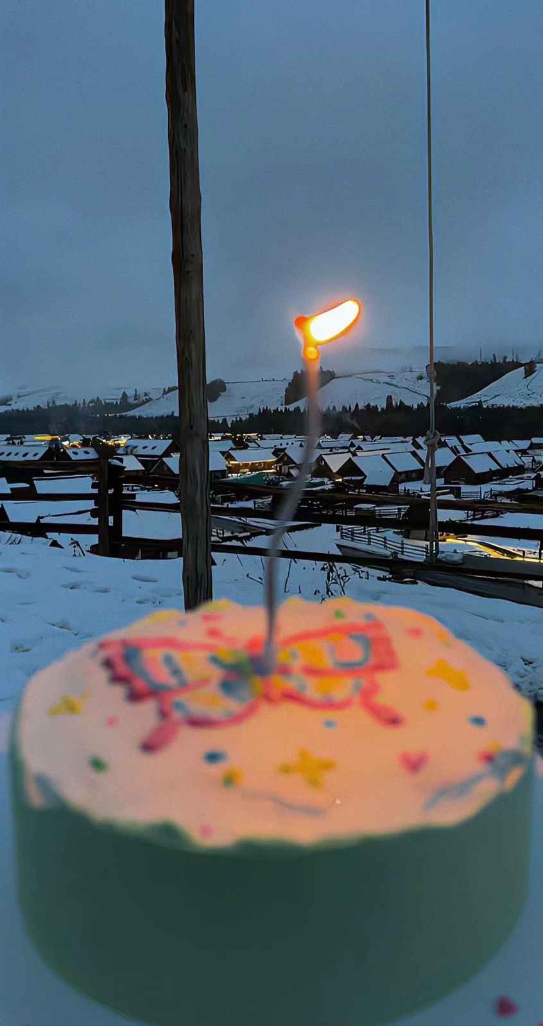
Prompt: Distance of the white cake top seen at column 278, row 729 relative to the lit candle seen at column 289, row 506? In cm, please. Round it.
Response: 7 centimetres.

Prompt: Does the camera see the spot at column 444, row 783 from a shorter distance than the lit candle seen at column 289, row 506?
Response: Yes.

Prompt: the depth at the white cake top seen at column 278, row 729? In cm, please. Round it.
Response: 21 centimetres.

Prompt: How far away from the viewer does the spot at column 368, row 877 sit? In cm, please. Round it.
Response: 18 centimetres.

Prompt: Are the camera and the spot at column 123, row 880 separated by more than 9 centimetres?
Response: Yes.

